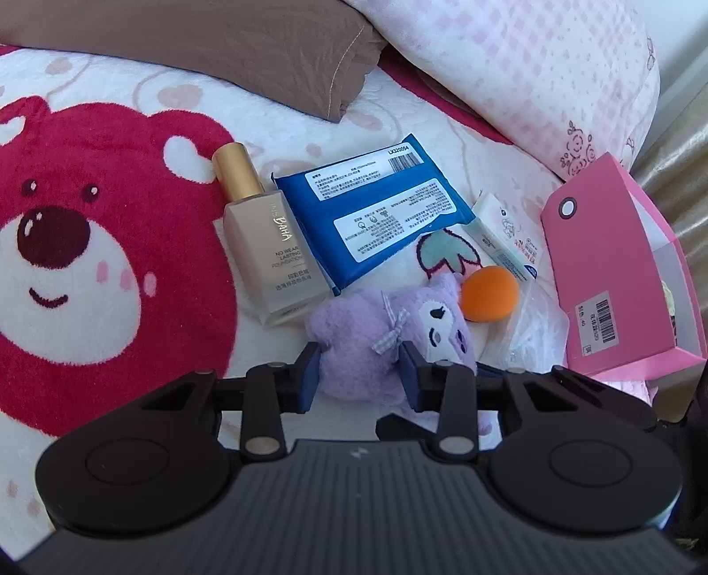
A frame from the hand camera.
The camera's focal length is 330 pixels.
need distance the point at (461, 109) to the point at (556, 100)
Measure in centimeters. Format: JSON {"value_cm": 13.5}
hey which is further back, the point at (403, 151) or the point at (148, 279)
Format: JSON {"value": "point at (403, 151)"}
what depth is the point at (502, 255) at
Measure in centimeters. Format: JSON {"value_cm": 25.6}
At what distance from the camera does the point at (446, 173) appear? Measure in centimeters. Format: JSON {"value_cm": 27.9}
